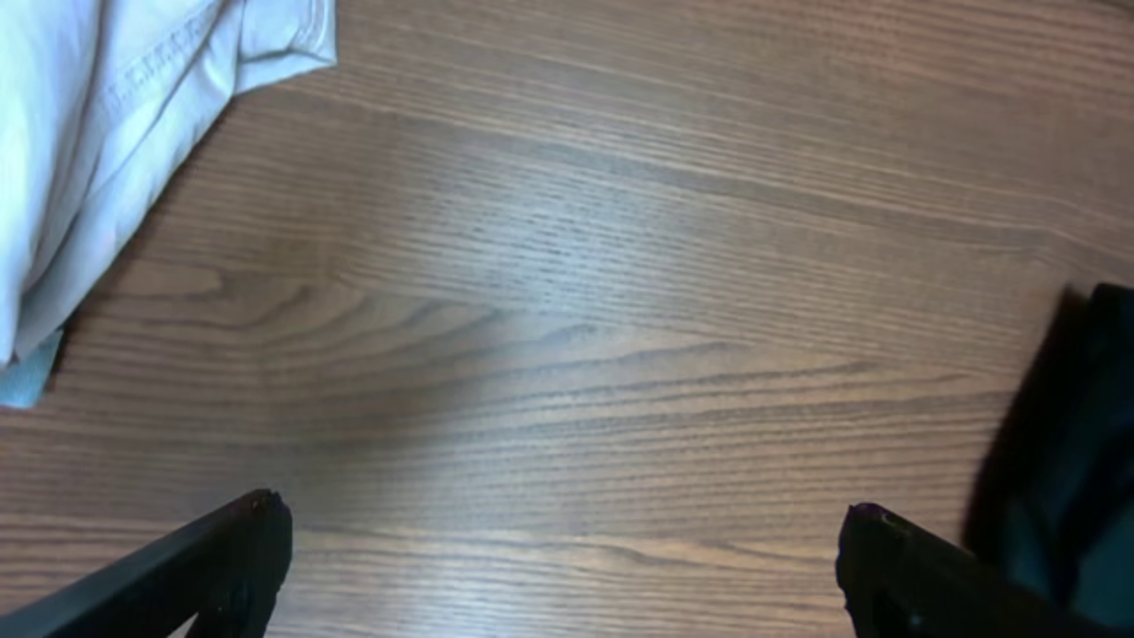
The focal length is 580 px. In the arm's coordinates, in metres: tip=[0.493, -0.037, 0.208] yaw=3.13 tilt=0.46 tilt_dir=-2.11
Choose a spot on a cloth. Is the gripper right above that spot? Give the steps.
Cloth: pixel (124, 70)
Going straight down, the gripper lands at: (467, 357)
Error right in the picture ≈ -0.125 m
Error up in the picture ≈ 0.114 m
Picture right, in the arm's axes = (cos(yaw), sin(yaw)) = (cos(3.13), sin(3.13)) = (-1.000, 0.012)
Picture up, in the arm's axes = (-sin(yaw), cos(yaw)) = (-0.012, -1.000)
Move = error right × picture right + error up × picture up = -0.125 × (-1.000, 0.012) + 0.114 × (-0.012, -1.000) = (0.124, -0.116) m
Goal = tip + move = (0.493, -0.037) + (0.124, -0.116) = (0.617, -0.153) m
Length of the move = √(0.124² + (-0.116)²) = 0.170 m
Lined up (within 0.02 m)? 0.170 ≥ 0.02, so no
